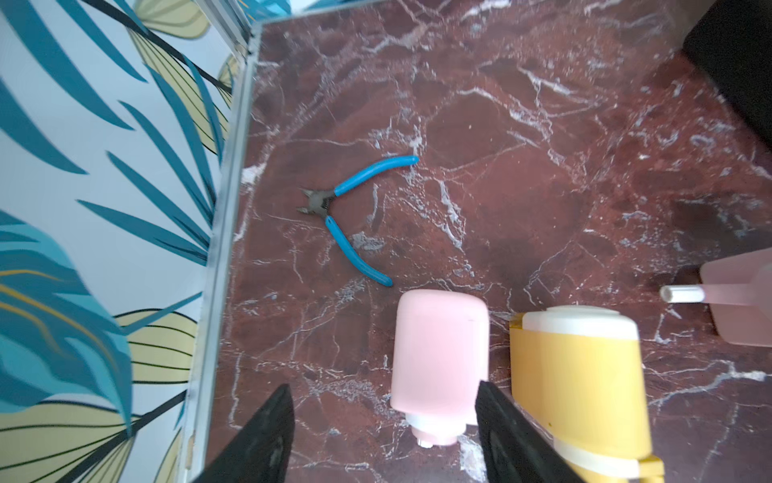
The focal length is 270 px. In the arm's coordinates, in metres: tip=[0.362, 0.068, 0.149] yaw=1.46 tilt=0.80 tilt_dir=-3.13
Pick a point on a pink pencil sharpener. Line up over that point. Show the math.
Pink pencil sharpener: at (438, 355)
Spot straight below the gripper: (398, 371)
Offset right in the image ≈ 0.022 m
Offset up in the image ≈ 0.009 m
Image right, in the arm's axes = (cos(yaw), sin(yaw)) = (cos(1.46), sin(1.46)) = (0.111, 0.994)
Image up, in the arm's axes = (-sin(yaw), cos(yaw)) = (-0.994, 0.111)
Move = offset right * image right + offset up * image up = 0.022 * (0.111, 0.994) + 0.009 * (-0.994, 0.111) = (-0.007, 0.023) m
New position = tip + move = (0.362, 0.068) + (-0.007, 0.023) = (0.355, 0.091) m
Distance to move = sqrt((-0.007)^2 + 0.023^2) = 0.024 m
Lined up before moving (within 0.02 m)? 0.024 >= 0.02, so no
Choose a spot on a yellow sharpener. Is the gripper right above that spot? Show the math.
Yellow sharpener: at (576, 376)
Spot straight below the gripper: (398, 371)
Offset right in the image ≈ 0.090 m
Offset up in the image ≈ -0.001 m
Image right, in the arm's axes = (cos(yaw), sin(yaw)) = (cos(1.46), sin(1.46)) = (0.111, 0.994)
Image up, in the arm's axes = (-sin(yaw), cos(yaw)) = (-0.994, 0.111)
Move = offset right * image right + offset up * image up = 0.090 * (0.111, 0.994) + (-0.001) * (-0.994, 0.111) = (0.011, 0.089) m
New position = tip + move = (0.362, 0.068) + (0.011, 0.089) = (0.373, 0.157) m
Distance to move = sqrt(0.011^2 + 0.089^2) = 0.090 m
Lined up (within 0.02 m)? 0.090 >= 0.02, so no
